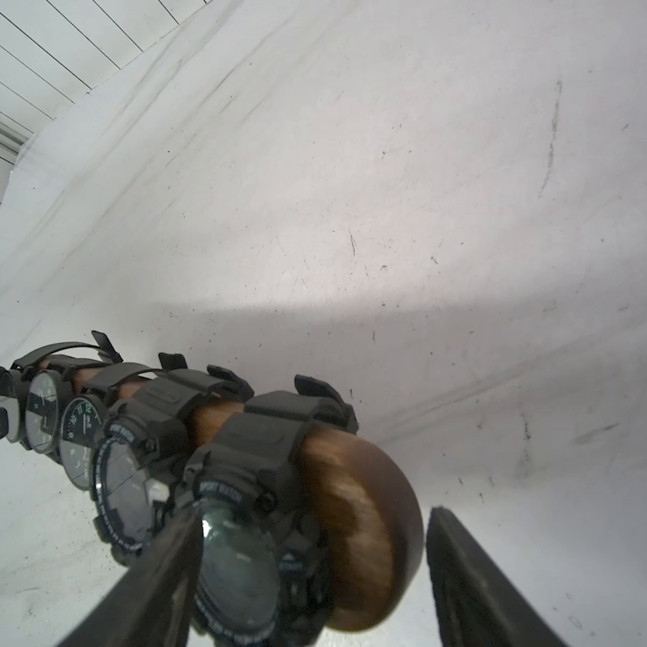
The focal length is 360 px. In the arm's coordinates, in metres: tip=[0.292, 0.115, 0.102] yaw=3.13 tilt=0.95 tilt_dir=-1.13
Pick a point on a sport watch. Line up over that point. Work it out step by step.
Sport watch: at (241, 565)
Going straight down, the gripper lands at: (316, 529)
Error right in the picture ≈ -0.019 m
Error up in the picture ≈ -0.009 m
Picture right, in the arm's axes = (cos(yaw), sin(yaw)) = (cos(3.13), sin(3.13)) = (-1.000, 0.012)
Picture up, in the arm's axes = (-sin(yaw), cos(yaw)) = (-0.012, -1.000)
Move = error right × picture right + error up × picture up = -0.019 × (-1.000, 0.012) + (-0.009) × (-0.012, -1.000) = (0.019, 0.009) m
Goal = tip + move = (0.292, 0.115) + (0.019, 0.009) = (0.311, 0.124) m
Length of the move = √(0.019² + 0.009²) = 0.021 m
Lined up already (within 0.02 m)? 0.021 ≥ 0.02, so no
